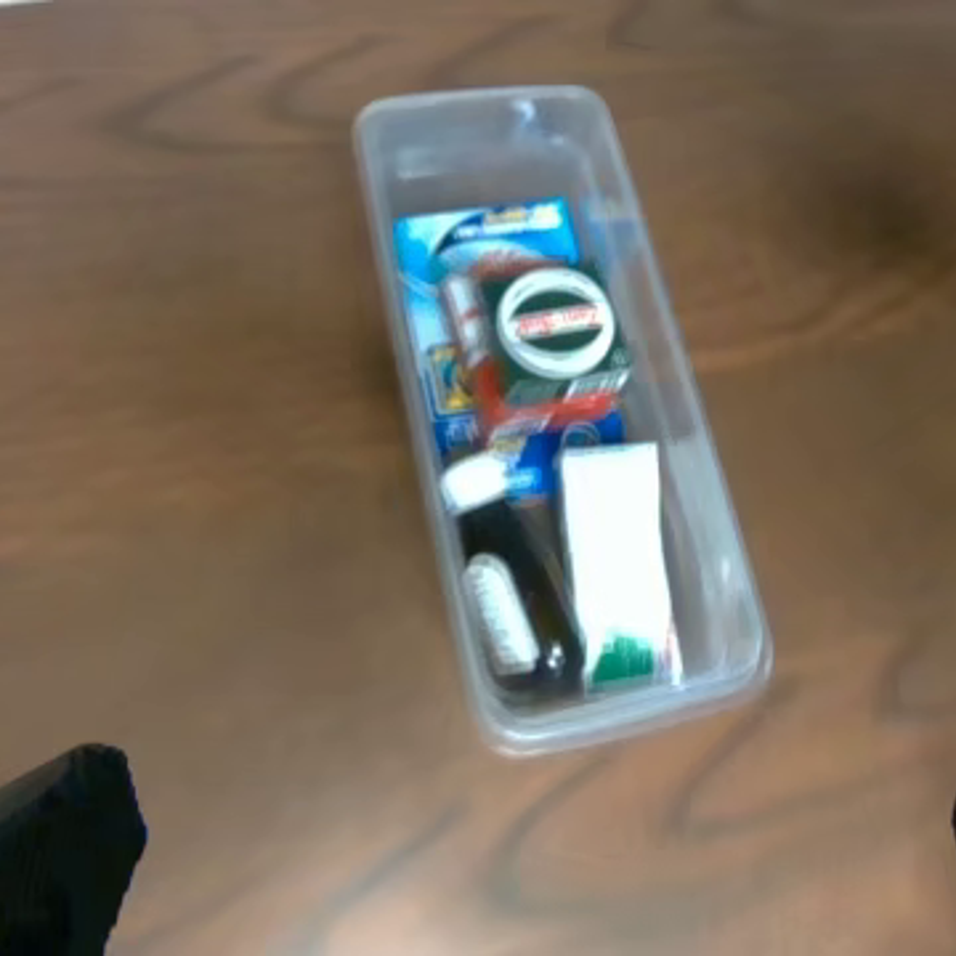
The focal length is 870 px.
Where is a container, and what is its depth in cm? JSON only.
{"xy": [476, 147], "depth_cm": 45.6}
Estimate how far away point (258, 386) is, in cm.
47.8
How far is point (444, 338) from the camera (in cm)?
46.7
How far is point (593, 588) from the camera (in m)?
0.426
